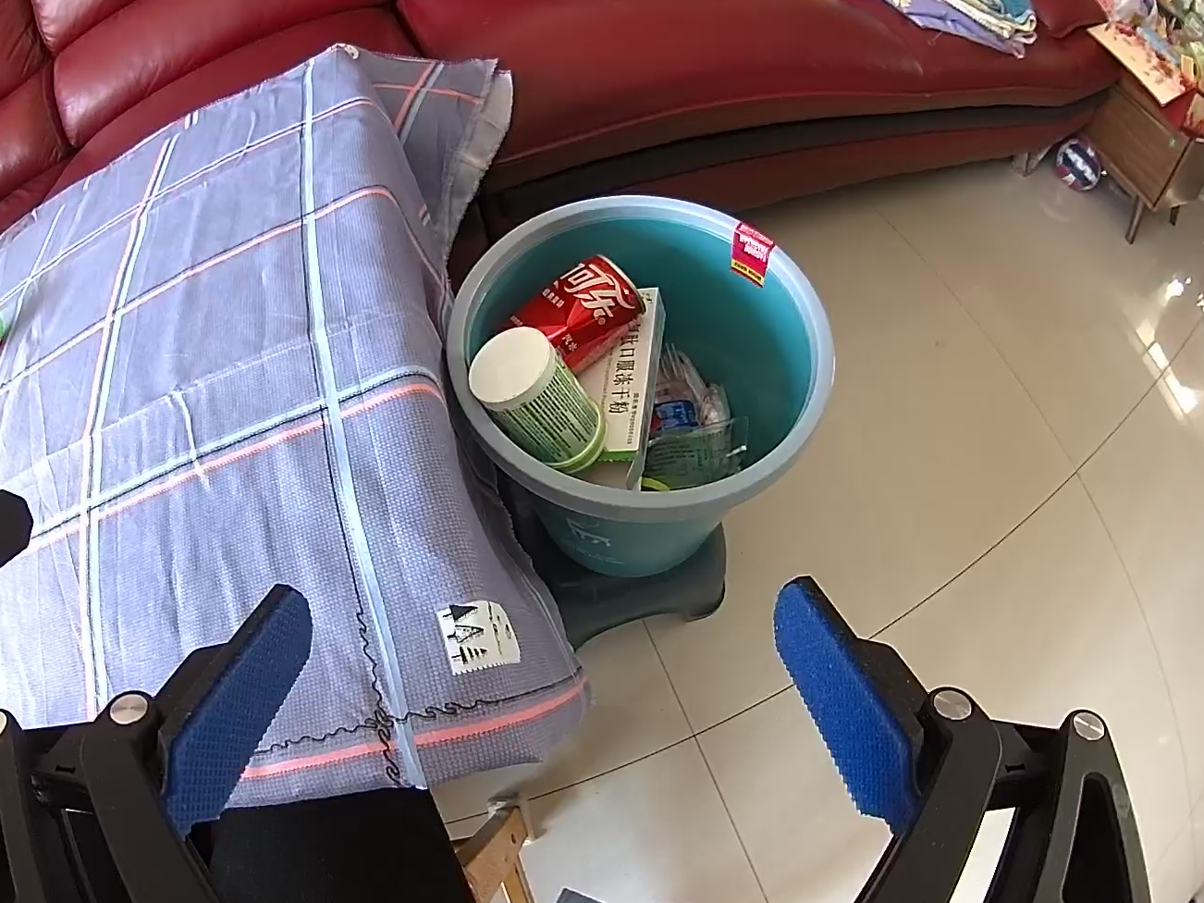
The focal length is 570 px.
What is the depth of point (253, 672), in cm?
8.4
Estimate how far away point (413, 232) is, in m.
0.385
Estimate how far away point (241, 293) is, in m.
0.306
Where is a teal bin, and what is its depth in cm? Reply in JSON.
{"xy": [759, 340], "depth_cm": 39.4}
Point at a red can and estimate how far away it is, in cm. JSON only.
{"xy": [589, 302], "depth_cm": 35.5}
